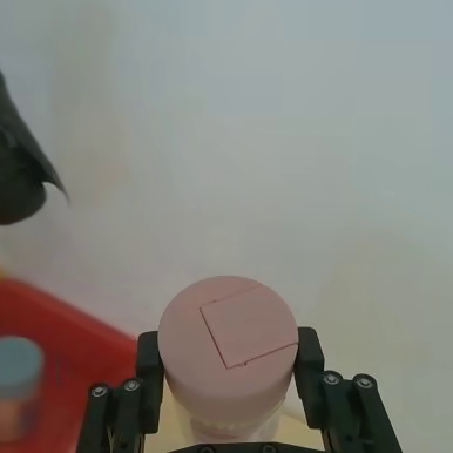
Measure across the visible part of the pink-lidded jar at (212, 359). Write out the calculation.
True size ≈ 4.4 cm
Edges: (162, 359), (293, 359)
Apparent size = 293 - 162 = 131 px
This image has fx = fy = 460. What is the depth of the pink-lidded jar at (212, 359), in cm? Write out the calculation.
Depth = focal length * true size / apparent size = 460 * 4.4 / 131 = 15.5 cm
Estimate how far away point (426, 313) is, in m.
0.315
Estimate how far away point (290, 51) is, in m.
0.282
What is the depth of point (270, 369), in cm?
15.4
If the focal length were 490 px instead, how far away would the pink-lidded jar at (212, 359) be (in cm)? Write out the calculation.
Depth = focal length * true size / apparent size = 490 * 4.4 / 131 = 16.5 cm
